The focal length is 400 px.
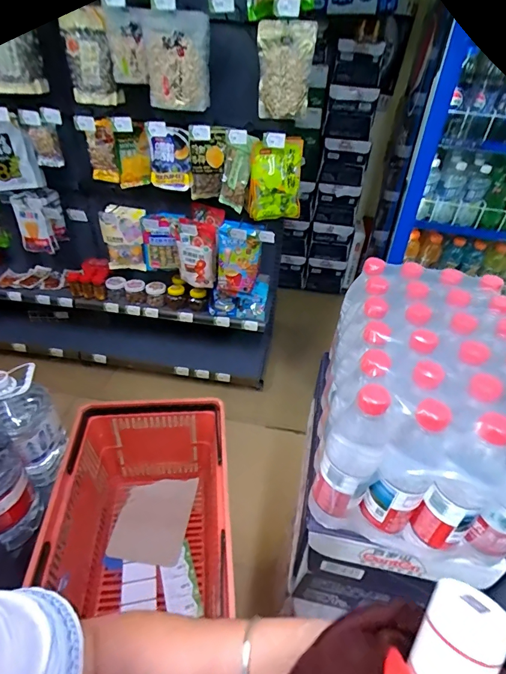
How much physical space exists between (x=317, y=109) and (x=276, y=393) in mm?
1513

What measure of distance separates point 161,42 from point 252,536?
1.884m

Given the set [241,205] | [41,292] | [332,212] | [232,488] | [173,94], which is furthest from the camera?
[332,212]

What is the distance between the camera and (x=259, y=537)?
1747mm

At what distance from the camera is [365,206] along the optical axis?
9.029 feet

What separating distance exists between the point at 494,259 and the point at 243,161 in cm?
101.3

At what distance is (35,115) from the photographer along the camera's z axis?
1.238 metres

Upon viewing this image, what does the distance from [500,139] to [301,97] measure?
64.7 cm

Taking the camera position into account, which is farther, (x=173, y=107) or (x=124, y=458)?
(x=173, y=107)

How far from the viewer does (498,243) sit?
148.3 centimetres

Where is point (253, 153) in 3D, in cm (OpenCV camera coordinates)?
(0.1, -61.0, 132.8)

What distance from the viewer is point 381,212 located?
212.3 centimetres

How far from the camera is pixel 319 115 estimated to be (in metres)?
2.147

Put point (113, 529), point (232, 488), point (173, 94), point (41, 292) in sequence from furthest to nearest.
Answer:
1. point (41, 292)
2. point (232, 488)
3. point (173, 94)
4. point (113, 529)

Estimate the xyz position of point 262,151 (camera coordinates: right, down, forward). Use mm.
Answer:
(30, -607, 1303)

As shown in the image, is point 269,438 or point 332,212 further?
point 332,212

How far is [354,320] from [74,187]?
5.123 feet

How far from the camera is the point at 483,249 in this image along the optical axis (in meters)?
1.502

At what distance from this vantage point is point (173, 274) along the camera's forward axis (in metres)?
1.836

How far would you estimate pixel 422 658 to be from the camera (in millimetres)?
184

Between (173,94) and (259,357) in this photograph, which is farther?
(259,357)

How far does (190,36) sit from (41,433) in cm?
119.8

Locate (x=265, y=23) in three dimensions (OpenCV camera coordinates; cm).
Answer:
(3.5, -89.4, 113.7)
